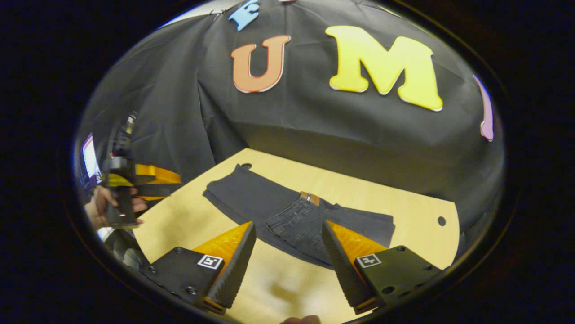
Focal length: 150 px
(1) is the camera less than 9in away from the point at (210, 67)
Solution: no
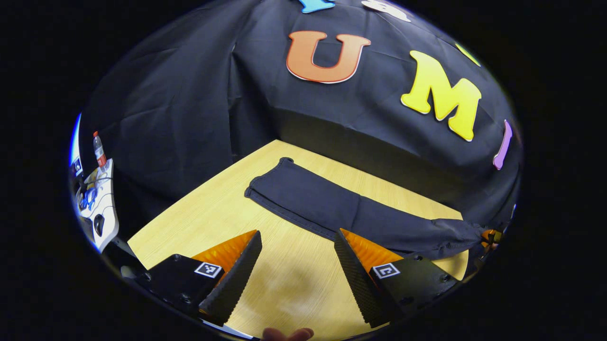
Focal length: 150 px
(2) is the camera less than 16in away from the point at (282, 276)
Solution: yes
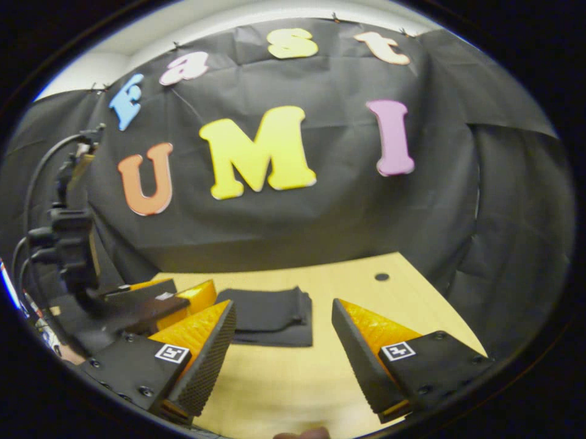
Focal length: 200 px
(3) is the camera less than 50in away from the point at (361, 241)
Solution: yes
